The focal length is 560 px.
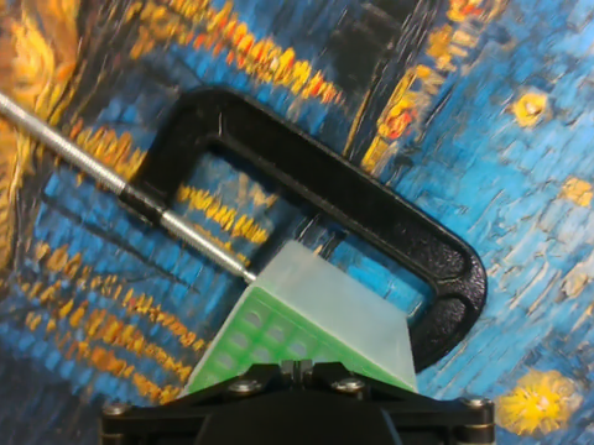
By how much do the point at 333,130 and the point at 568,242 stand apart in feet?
0.664

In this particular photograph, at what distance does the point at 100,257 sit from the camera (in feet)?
1.669

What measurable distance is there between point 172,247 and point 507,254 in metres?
0.282

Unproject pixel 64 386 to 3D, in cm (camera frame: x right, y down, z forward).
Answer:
(-22.7, 16.1, 55.7)

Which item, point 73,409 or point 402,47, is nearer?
point 402,47

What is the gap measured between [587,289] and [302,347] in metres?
0.241

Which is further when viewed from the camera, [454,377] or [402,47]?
[454,377]

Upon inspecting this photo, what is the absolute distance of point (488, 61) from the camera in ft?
1.345

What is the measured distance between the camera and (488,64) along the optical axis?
0.411 metres

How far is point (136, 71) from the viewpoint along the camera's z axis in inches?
18.05

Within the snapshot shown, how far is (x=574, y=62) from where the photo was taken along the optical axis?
0.401m

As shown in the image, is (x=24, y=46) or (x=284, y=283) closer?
(x=284, y=283)

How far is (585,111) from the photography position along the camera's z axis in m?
0.408

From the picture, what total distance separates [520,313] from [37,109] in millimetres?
436

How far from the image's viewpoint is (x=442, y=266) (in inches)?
17.39

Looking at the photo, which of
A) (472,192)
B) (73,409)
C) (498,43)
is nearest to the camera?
(498,43)

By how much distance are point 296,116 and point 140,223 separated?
0.552ft

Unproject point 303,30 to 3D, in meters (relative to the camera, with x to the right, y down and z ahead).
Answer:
(0.005, -0.148, 0.428)

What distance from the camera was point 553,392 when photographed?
1.520ft

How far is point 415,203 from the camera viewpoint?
1.459ft

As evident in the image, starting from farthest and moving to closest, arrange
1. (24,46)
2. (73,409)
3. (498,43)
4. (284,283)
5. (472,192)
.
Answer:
1. (73,409)
2. (24,46)
3. (472,192)
4. (498,43)
5. (284,283)

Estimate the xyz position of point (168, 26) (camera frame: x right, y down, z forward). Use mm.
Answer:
(-102, -156, 445)

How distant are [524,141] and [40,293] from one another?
1.456 feet
